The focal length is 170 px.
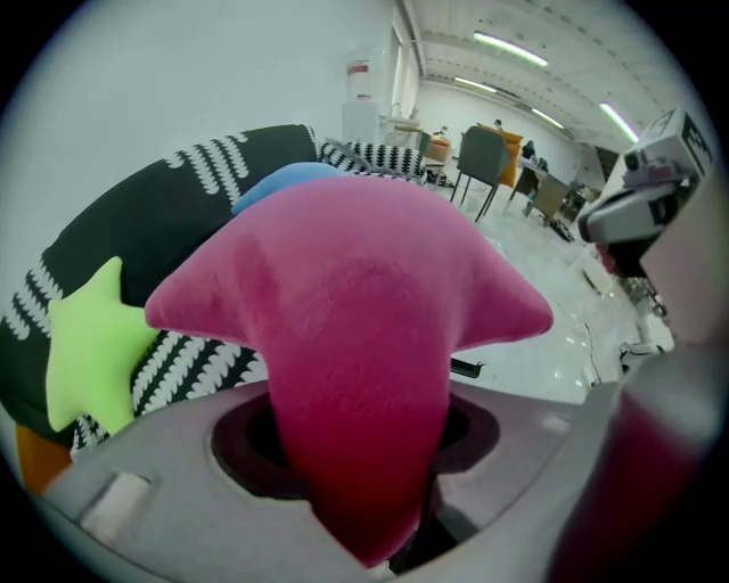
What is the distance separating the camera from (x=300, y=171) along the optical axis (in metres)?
0.336

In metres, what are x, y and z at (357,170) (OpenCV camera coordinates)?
(-0.023, -0.645, 0.817)

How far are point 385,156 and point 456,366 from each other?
0.940m

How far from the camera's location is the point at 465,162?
114.2cm

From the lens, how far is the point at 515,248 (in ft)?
3.970

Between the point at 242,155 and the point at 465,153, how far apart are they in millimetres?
1595

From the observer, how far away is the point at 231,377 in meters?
0.196

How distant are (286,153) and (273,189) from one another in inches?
20.40

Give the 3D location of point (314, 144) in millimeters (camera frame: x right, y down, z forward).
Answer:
(-256, -805, 763)

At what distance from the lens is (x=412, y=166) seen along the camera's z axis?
73.1cm

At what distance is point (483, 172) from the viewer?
1082mm

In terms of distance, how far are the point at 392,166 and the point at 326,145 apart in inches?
15.39

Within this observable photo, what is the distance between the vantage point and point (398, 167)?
2.476 feet

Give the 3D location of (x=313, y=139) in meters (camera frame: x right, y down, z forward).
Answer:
(-0.260, -0.823, 0.744)

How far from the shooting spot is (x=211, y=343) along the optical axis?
0.710 feet

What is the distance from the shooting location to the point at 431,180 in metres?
2.036
